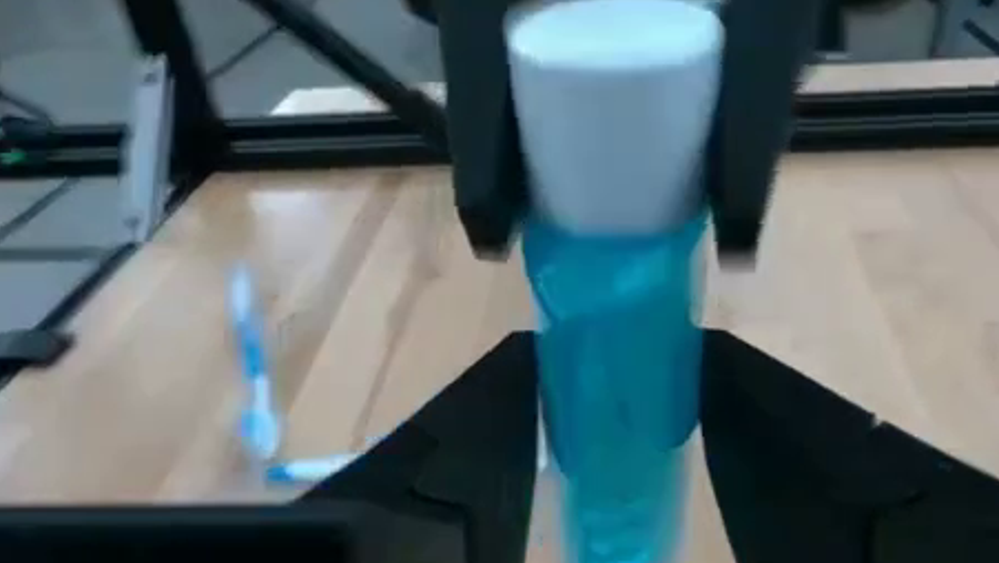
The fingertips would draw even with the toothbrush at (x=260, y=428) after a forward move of 177mm.
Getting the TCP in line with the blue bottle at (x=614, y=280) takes 3mm left and 22mm up.
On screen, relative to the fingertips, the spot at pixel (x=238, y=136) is higher.
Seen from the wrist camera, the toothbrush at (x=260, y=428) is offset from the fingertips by 141mm left.
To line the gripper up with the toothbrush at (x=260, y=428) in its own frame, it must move 140mm down.
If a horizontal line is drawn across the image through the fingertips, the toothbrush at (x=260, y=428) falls below it.
